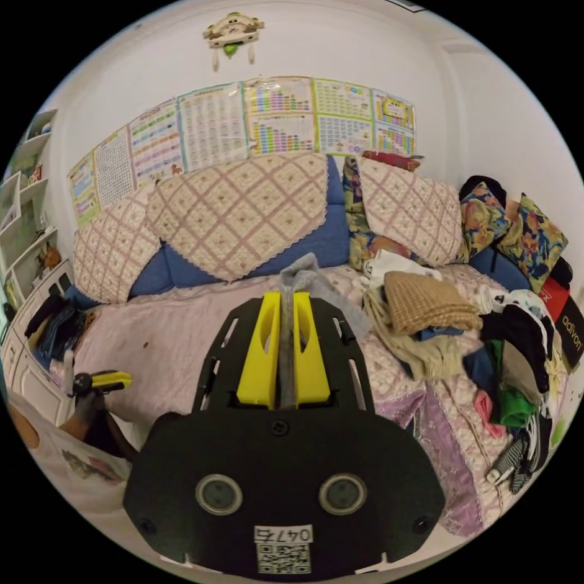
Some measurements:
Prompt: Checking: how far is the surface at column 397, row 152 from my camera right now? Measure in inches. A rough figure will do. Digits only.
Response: 41

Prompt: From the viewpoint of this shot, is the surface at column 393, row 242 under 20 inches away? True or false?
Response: False.

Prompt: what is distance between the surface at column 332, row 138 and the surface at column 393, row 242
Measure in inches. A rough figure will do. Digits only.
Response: 37

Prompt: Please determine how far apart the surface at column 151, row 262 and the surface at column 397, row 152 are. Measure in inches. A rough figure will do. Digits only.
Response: 84

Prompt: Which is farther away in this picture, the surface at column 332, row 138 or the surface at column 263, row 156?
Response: surface at column 332, row 138

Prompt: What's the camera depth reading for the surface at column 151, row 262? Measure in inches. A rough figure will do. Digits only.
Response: 37

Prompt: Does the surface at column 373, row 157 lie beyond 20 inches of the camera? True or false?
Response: True.

